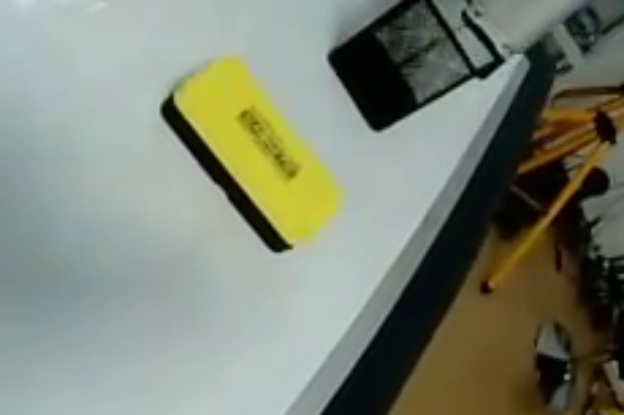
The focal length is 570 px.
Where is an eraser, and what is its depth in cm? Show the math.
Location: (256, 155)
Opposite edges: (192, 73), (315, 232)
Apparent span = √((315 − 192)² + (232 − 73)²) = 201 px
Actual span ≈ 11.0 cm
Distance = focal length × actual span / apparent span = 570 × 11.0 / 201 = 31.2 cm
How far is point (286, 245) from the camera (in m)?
0.310
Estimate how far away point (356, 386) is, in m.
0.322
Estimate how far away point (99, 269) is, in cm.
25.6
